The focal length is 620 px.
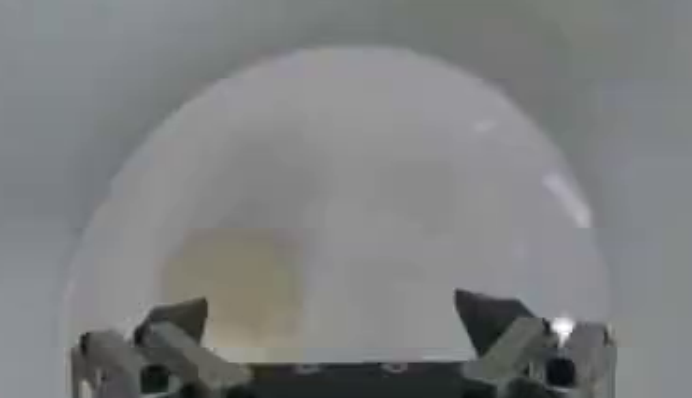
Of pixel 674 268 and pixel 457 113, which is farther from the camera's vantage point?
pixel 674 268

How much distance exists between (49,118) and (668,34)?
14.88 inches

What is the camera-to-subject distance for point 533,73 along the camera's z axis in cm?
38.2

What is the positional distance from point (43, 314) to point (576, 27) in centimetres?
35.0

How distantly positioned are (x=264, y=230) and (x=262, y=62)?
92mm

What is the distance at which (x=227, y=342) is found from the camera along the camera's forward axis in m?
0.335

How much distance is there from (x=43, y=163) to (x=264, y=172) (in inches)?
4.47

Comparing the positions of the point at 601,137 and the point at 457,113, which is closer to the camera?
the point at 457,113

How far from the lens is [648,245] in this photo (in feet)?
1.348

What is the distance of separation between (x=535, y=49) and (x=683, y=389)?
0.246 m

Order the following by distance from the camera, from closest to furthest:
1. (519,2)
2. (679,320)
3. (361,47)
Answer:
(361,47)
(519,2)
(679,320)

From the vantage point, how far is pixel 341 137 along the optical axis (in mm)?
340

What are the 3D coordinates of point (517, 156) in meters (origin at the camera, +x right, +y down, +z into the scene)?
(0.096, -0.025, 0.355)

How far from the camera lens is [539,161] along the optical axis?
35.4 cm

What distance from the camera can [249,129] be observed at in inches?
12.69

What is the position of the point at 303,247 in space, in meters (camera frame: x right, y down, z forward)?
(-0.024, 0.026, 0.344)

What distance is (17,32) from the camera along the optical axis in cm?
30.1

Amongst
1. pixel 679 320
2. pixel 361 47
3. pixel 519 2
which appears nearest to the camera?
pixel 361 47

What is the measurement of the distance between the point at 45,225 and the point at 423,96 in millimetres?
211

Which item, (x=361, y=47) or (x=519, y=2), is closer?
(x=361, y=47)

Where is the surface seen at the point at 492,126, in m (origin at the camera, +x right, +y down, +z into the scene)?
(0.081, -0.041, 0.349)

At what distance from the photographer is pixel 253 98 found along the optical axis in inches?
12.50

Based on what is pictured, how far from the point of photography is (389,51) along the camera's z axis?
12.88 inches
